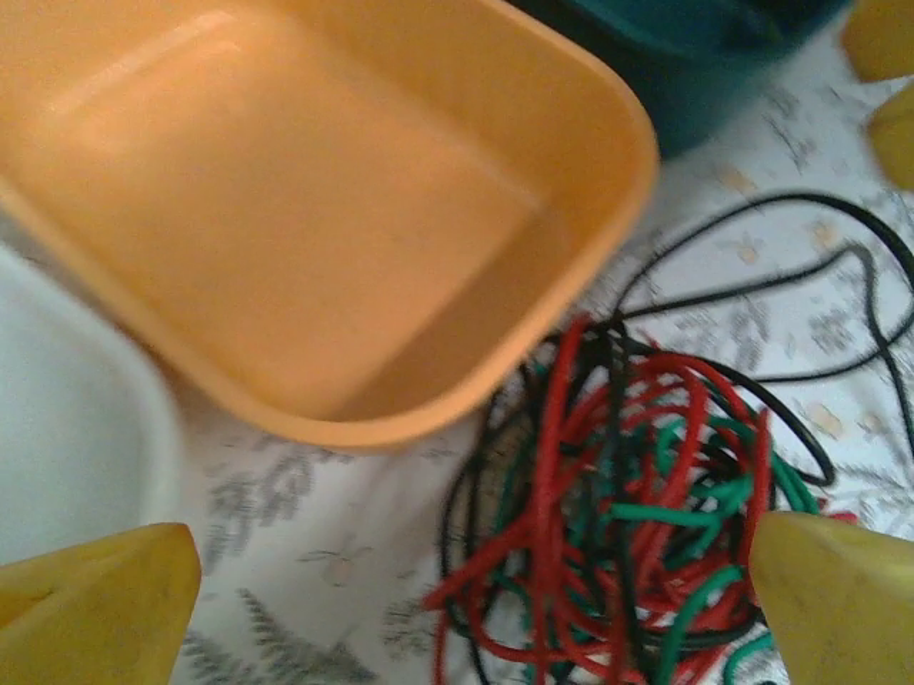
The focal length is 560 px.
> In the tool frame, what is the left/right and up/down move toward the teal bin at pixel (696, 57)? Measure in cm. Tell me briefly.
It's 7.9 cm right and 7.8 cm up.
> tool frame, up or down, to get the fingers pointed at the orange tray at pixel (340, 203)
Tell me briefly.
Move the gripper up.
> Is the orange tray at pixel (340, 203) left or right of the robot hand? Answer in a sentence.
From the hand's current position, the orange tray at pixel (340, 203) is to the left.
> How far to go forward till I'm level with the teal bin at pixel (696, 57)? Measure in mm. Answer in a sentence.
The along-axis distance from the fingertips to the teal bin at pixel (696, 57) works out to 148 mm.
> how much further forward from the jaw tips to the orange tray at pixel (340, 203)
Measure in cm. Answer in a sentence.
Ignoring sideways offset, the orange tray at pixel (340, 203) is ahead of the fingertips along the approach axis by 16.4 cm.
